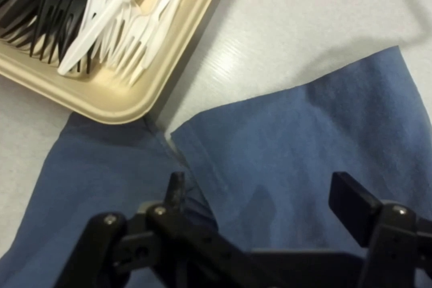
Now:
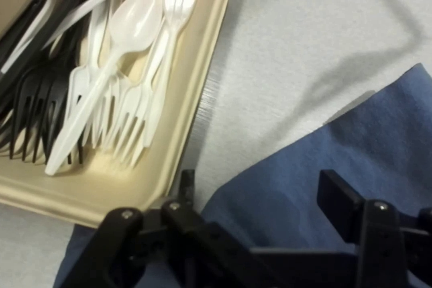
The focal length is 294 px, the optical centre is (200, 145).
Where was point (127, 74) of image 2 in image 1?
[139, 4]
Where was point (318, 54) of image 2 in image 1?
[313, 21]
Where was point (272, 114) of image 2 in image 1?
[257, 66]
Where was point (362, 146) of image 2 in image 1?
[328, 109]
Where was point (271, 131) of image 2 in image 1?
[252, 80]
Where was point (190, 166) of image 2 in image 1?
[175, 94]
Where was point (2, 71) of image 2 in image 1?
out of view
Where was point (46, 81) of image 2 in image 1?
out of view
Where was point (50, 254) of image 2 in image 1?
[46, 138]
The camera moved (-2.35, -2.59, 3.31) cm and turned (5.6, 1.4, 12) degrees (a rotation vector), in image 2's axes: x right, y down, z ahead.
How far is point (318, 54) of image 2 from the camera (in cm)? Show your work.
In image 1: (313, 21)
Lens distortion: small
Corrected for the turn = (313, 21) rotated by (-5.6, -1.4, -12) degrees = (277, 35)
Parallax in x = 277 - 318 = -41 px
Pixels from centre = 277 - 200 = 77 px
Depth = (focal length · move right - pixels from centre · move ahead) / parallax = (294 · (-2.35) - 77 · 3.31) / (-41) = (-690.9 - 254.87) / (-41) = -945.77 / (-41) = 23.1 cm
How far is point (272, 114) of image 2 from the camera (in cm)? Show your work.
In image 1: (257, 66)
Lens distortion: small
Corrected for the turn = (257, 66) rotated by (-5.6, -1.4, -12) degrees = (234, 87)
Parallax in x = 234 - 272 = -38 px
Pixels from centre = 234 - 200 = 34 px
Depth = (focal length · move right - pixels from centre · move ahead) / parallax = (294 · (-2.35) - 34 · 3.31) / (-38) = (-690.9 - 112.54) / (-38) = -803.44 / (-38) = 21.1 cm
